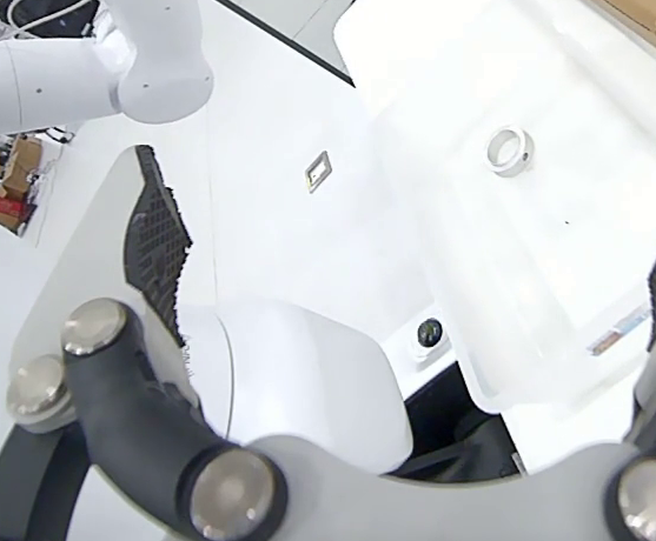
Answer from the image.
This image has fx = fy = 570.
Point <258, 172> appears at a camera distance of 101.9 in.
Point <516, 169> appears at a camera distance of 19.6 in.
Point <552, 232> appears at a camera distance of 18.1 in.
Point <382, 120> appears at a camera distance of 27.6 in.
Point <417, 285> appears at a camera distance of 62.7 in.
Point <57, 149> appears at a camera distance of 204.3 in.
